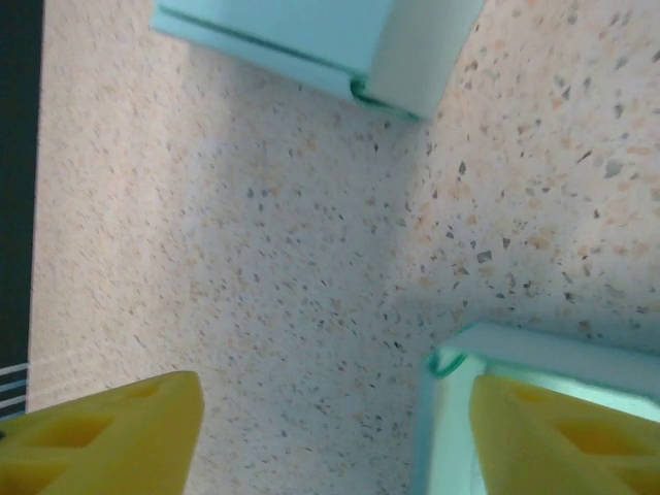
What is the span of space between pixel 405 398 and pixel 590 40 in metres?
0.122

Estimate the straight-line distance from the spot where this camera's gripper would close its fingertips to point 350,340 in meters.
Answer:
0.064

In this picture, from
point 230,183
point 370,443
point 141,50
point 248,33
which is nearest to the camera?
point 248,33

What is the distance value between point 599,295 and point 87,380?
13.34 inches

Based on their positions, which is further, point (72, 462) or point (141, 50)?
point (141, 50)

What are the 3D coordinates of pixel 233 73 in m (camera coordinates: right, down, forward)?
(-0.044, -0.079, 0.183)

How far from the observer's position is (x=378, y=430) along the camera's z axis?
15.1cm

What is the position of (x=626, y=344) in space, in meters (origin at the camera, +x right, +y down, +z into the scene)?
(0.078, 0.026, 0.104)

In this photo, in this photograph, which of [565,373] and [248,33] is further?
[248,33]

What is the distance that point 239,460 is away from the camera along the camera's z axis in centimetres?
20.2

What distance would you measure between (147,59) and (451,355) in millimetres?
224

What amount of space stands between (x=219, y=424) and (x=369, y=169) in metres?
0.156

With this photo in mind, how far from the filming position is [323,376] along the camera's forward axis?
166 millimetres

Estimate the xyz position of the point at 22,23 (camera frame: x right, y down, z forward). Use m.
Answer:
(-0.226, -0.164, 0.293)

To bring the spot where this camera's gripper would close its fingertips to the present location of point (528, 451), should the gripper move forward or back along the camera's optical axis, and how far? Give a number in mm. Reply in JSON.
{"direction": "back", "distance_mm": 28}

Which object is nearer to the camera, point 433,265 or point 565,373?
point 565,373

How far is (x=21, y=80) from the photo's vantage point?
304 mm

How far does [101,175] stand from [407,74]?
23.5 centimetres

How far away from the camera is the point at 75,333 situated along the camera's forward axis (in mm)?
311

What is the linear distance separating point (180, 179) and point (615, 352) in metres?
0.199

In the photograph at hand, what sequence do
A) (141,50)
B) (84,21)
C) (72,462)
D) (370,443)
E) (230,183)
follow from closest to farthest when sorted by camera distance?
(72,462) → (370,443) → (230,183) → (141,50) → (84,21)

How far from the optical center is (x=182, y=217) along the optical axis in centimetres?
21.5

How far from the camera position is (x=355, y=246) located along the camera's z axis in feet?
0.496

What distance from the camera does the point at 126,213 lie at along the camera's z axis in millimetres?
250

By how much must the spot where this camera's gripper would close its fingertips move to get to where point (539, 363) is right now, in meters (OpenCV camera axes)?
(0.049, -0.006, 0.002)

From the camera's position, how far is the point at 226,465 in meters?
0.209

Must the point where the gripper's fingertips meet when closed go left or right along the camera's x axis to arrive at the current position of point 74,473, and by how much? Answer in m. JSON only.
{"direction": "left", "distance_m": 0.036}
